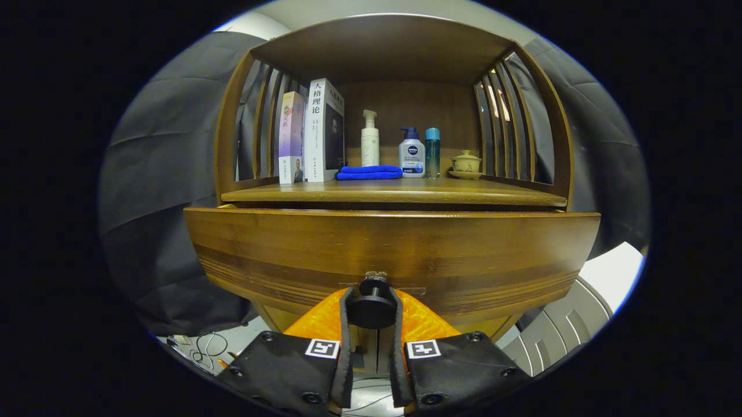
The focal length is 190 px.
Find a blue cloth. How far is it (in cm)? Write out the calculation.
Position in the image: (385, 171)
Opposite edges: (337, 173), (401, 172)
Apparent size = sqrt((401 - 337)^2 + (173 - 172)^2) = 64 px
Real size: about 13.0 cm
Distance from the camera = focal length * real size / apparent size = 190 * 13.0 / 64 = 38.6 cm
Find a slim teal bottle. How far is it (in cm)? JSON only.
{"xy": [431, 132], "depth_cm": 38.7}
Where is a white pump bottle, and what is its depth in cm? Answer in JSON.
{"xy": [369, 134], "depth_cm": 39.9}
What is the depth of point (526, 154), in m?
0.253
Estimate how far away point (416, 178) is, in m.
0.415
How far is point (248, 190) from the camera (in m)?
0.258
